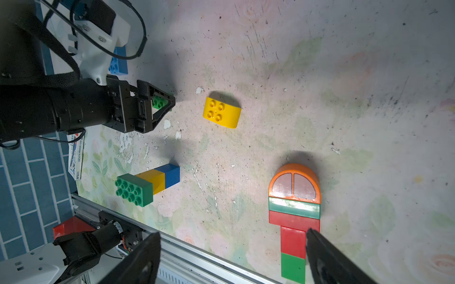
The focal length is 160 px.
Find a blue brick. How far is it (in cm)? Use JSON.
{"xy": [171, 170], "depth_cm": 31.5}
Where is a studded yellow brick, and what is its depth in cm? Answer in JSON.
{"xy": [221, 113], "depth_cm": 24.7}
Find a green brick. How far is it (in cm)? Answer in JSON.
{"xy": [305, 209], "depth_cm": 19.8}
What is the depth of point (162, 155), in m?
0.35
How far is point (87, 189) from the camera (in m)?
0.55
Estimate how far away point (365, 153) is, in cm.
19.0
